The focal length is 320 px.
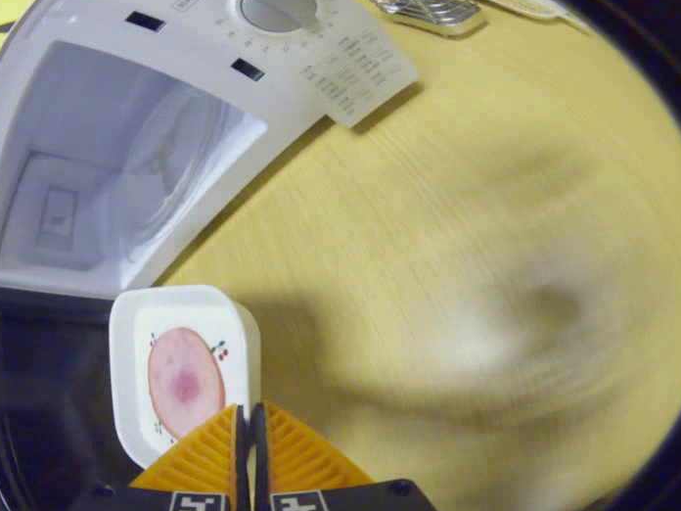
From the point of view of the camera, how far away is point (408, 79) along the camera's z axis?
188 millimetres

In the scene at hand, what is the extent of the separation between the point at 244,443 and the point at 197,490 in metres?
0.036

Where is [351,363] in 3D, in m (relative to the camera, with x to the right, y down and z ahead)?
(0.011, 0.078, 0.195)

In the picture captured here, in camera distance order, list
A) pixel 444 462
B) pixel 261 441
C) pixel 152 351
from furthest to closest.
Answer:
pixel 152 351
pixel 444 462
pixel 261 441

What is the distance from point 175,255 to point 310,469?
0.276 metres

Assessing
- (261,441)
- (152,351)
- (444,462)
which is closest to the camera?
(261,441)

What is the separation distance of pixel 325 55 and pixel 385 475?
301mm

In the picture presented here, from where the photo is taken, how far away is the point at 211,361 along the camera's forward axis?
15.9cm

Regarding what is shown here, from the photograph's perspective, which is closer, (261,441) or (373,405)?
(261,441)

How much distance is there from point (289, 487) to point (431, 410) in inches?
4.67

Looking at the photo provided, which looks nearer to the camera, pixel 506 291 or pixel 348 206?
pixel 506 291

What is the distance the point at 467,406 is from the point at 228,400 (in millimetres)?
138

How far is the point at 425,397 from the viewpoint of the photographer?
0.547ft

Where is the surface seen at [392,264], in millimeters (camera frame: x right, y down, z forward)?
(33, 6, 196)

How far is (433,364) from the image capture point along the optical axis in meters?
0.170

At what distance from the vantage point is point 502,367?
150 mm

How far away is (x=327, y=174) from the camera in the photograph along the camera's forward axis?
0.234 metres

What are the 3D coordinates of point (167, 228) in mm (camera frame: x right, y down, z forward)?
(-155, -31, 254)

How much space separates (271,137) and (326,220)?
0.270 feet

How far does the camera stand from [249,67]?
0.161 metres

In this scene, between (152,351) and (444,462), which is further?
(152,351)

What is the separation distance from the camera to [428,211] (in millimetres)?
192

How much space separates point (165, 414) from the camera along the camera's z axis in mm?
167
